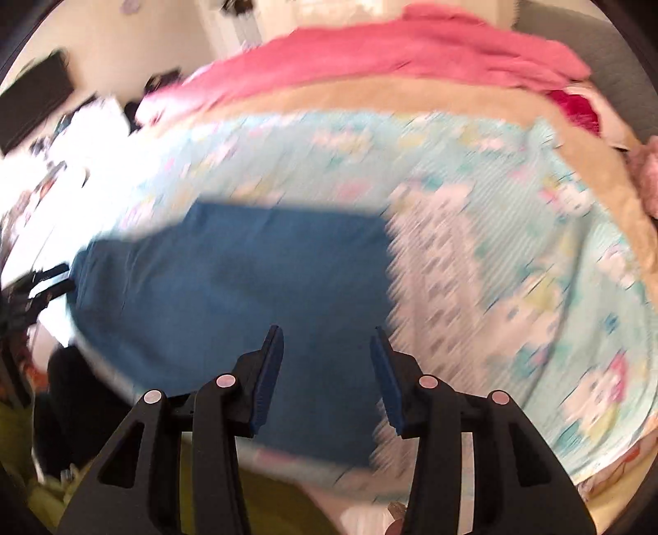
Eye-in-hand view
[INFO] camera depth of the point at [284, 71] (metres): 0.576
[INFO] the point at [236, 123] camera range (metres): 0.472
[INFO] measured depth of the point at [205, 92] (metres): 0.627
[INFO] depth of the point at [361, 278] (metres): 0.190
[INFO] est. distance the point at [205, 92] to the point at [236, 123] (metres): 0.379
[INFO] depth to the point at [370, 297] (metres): 0.180
